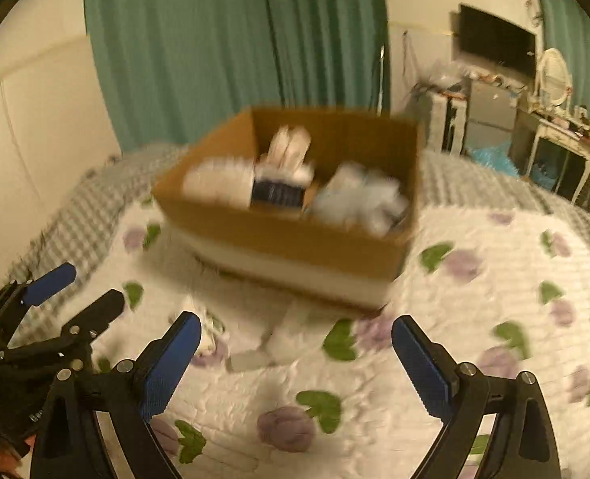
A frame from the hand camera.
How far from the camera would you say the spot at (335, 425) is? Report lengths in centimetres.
The camera sees the spot at (335, 425) at a depth of 13.4 centimetres.

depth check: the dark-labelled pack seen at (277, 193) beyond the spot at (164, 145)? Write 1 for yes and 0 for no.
0

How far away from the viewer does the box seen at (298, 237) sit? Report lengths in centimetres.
The range from the camera to the box seen at (298, 237) is 15.7 centimetres.

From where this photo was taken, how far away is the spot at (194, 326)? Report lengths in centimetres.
From the lens, the spot at (194, 326) is about 10.1 centimetres away.

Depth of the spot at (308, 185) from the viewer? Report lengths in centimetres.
The range from the camera to the spot at (308, 185) is 32.5 centimetres.

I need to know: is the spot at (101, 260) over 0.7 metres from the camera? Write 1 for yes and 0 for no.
0

